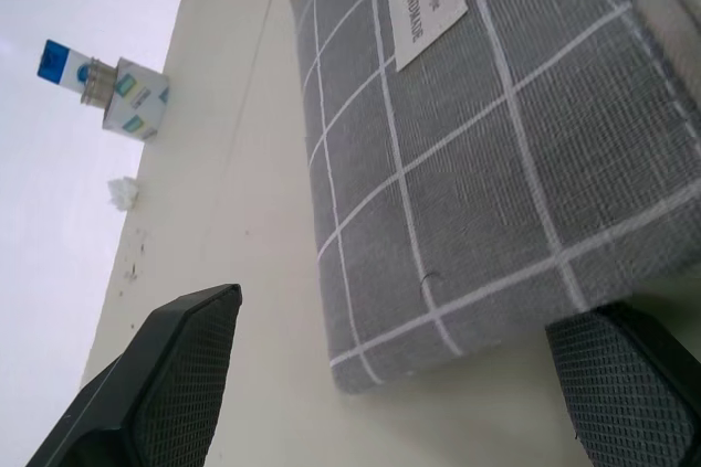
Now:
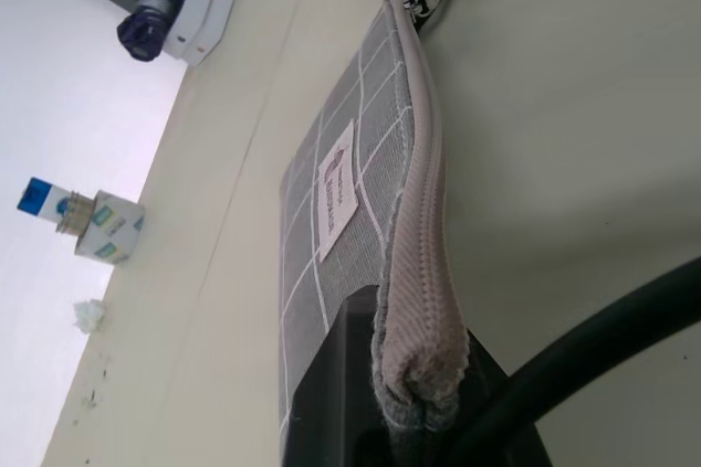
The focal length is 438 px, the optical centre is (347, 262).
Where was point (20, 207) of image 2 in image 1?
[40, 73]
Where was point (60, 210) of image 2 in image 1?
[81, 78]
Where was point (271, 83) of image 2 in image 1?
out of view
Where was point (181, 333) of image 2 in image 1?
[213, 198]
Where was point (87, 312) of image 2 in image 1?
[122, 190]
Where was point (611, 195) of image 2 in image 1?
out of view
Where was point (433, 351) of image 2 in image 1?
moved
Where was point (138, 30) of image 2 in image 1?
out of view
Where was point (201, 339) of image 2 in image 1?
[233, 200]
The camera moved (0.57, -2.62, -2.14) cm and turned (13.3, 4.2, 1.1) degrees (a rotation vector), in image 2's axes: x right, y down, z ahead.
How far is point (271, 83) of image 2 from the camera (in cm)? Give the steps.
In image 1: out of view, so can't triangulate
Estimated depth ≈ 35.9 cm
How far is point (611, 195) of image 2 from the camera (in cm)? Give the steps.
In image 1: out of view, so can't triangulate
Estimated depth ≈ 10.6 cm
